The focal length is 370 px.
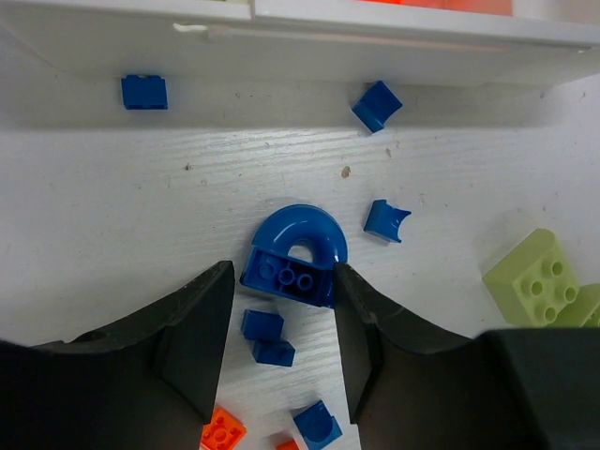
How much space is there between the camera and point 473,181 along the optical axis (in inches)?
7.59

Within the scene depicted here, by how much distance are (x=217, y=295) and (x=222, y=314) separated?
0.039 ft

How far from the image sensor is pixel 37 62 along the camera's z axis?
134mm

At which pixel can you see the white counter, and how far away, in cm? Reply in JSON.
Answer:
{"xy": [112, 206], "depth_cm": 14.2}

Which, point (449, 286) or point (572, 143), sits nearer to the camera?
point (449, 286)

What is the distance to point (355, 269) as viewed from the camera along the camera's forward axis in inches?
6.84

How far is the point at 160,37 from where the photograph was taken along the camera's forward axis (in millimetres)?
107

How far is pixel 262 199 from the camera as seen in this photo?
0.160 m

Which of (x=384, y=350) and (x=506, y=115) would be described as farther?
(x=506, y=115)

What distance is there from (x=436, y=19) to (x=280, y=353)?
0.134 m

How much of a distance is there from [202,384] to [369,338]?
0.176 feet

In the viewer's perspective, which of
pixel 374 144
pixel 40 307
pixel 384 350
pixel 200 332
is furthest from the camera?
pixel 374 144

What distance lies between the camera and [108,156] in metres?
0.142

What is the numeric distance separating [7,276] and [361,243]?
0.468 ft

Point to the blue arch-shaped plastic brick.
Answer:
(298, 255)

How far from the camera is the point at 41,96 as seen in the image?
0.135m

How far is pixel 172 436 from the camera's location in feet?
0.269

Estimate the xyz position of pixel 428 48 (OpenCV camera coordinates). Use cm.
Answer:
(4.5, -6.4, 12.9)

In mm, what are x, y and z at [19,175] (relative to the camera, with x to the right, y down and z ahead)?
(-104, -20, 133)
